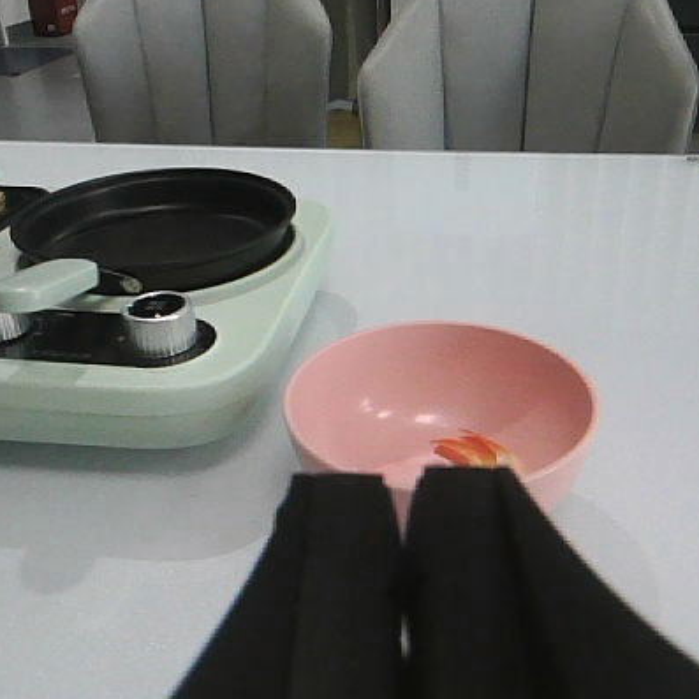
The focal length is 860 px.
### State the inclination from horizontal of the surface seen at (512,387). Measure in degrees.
65 degrees

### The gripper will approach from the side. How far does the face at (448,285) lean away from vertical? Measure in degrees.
90 degrees

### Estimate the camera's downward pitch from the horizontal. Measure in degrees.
29 degrees

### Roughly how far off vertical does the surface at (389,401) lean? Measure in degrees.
29 degrees

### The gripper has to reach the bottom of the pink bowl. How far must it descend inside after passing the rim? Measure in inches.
2 in

